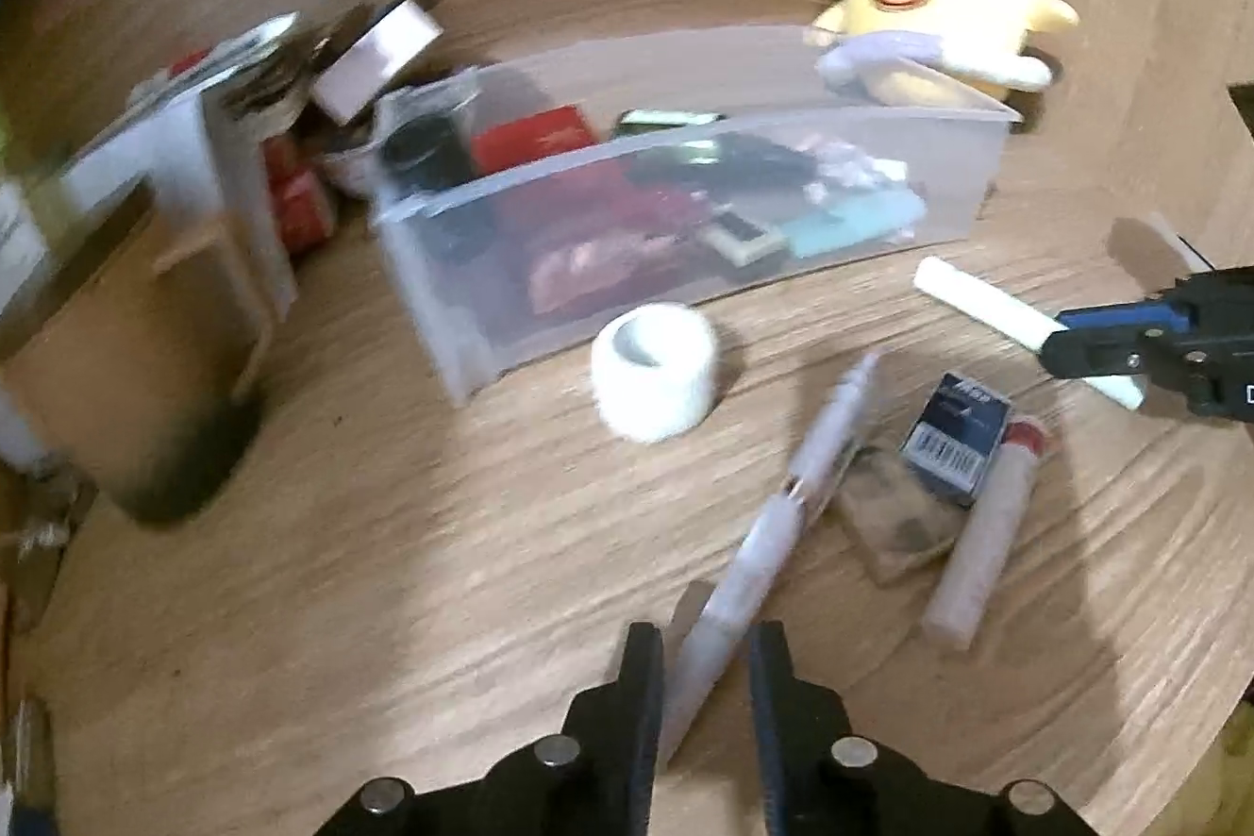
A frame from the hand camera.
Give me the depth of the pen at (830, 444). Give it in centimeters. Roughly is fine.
That's 16cm.

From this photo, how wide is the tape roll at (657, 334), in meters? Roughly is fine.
Best guess: 0.04m.

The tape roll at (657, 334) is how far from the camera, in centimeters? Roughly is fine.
Looks like 18cm.

